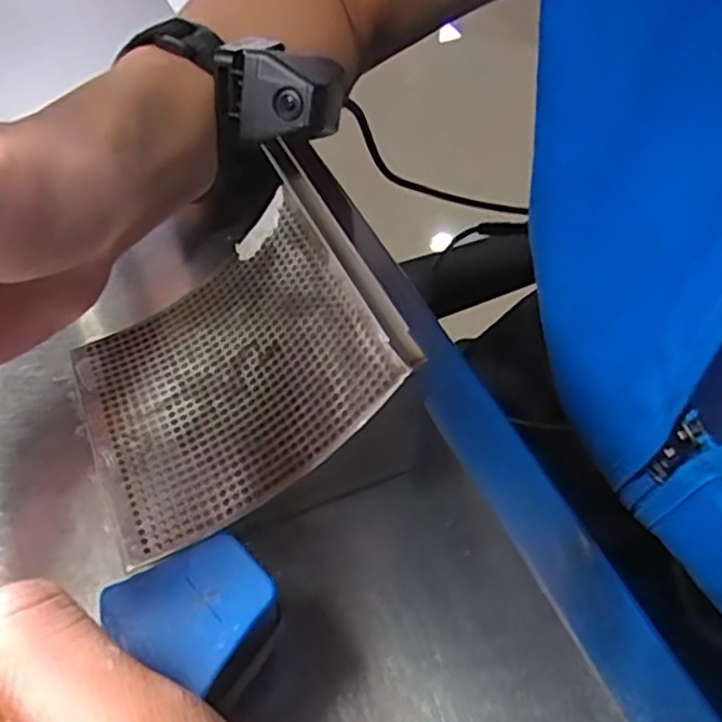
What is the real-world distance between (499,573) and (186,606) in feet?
0.333

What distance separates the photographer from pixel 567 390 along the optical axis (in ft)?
1.084

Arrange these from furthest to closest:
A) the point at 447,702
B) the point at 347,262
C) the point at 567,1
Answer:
the point at 567,1 → the point at 347,262 → the point at 447,702

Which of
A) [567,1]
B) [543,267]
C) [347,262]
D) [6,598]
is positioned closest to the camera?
[6,598]

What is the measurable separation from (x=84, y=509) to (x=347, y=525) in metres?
0.088

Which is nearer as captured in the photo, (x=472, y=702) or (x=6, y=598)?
(x=6, y=598)

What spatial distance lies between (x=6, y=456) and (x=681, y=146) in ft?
0.842

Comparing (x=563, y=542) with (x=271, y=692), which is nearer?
(x=271, y=692)

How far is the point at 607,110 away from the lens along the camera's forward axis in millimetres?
277

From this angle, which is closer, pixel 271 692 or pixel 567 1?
pixel 271 692

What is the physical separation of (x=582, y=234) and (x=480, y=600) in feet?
0.522

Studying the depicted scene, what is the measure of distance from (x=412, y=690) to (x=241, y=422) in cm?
9.8

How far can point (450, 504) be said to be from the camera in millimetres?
245

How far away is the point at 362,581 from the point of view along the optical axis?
0.753 ft

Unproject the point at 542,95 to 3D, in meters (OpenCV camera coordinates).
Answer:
(0.075, -0.109, 0.299)

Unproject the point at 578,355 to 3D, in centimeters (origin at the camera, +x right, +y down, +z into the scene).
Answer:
(9.5, -0.2, 31.5)

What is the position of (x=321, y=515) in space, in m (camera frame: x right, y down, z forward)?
(-0.013, 0.051, 0.241)

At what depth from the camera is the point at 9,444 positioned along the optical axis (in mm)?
254

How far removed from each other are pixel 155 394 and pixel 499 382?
0.299 metres

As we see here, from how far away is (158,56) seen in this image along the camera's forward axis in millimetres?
272

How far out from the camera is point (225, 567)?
7.33 inches

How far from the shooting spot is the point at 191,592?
0.182m

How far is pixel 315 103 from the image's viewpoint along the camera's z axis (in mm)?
262
